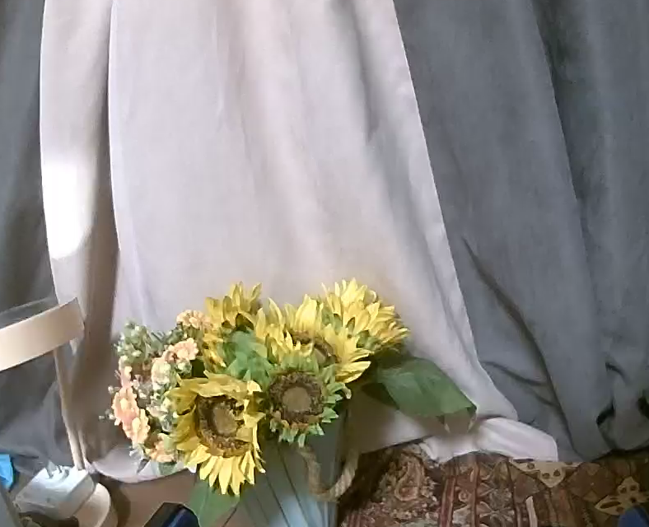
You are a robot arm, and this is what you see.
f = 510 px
Distance of the spot at pixel (502, 168) from the lens?
a) 29.2cm
b) 45.9cm
Answer: b)
How far off is the spot at pixel (525, 278) from the spot at pixel (244, 97)?
a) 54.5cm
b) 35.4cm
Answer: b)
Is the spot at pixel (244, 97) less than 26cm from the camera?
a) Yes
b) No
Answer: b)
Find the distance between the spot at pixel (626, 131) and the spot at pixel (502, 168).
a) 13.0cm
b) 26.0cm
Answer: a)
How much farther from the viewer is the spot at pixel (294, 297) than the spot at pixel (496, 107)?
a) 25.0cm
b) 5.5cm
c) 11.7cm
d) 53.5cm
Answer: c)
Give me the range from the camera to the spot at pixel (626, 131).
a) 41.4cm
b) 20.7cm
Answer: a)
What's the distance to the spot at pixel (525, 278) from the camera position?
a) 11.2cm
b) 23.2cm
c) 47.9cm
Answer: c)
